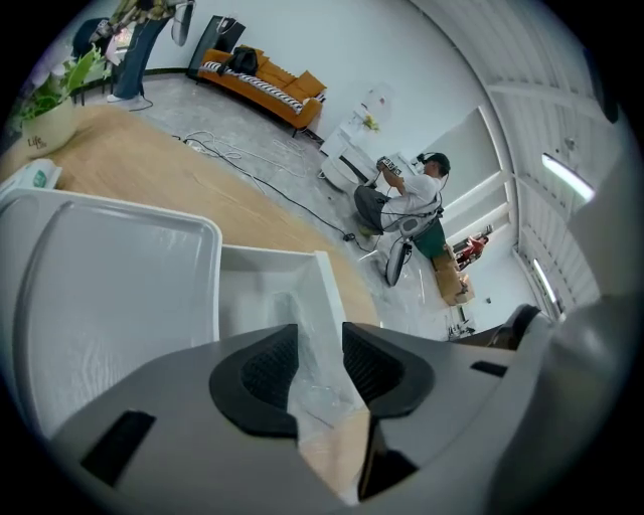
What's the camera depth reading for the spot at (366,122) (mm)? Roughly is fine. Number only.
1120
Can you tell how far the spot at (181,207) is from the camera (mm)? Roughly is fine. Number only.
161
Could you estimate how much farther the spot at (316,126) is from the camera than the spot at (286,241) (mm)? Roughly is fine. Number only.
1660
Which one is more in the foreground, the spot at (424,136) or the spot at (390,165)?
spot at (390,165)
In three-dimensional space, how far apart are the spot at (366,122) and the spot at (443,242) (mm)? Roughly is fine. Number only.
2704
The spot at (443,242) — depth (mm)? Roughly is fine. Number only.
2570
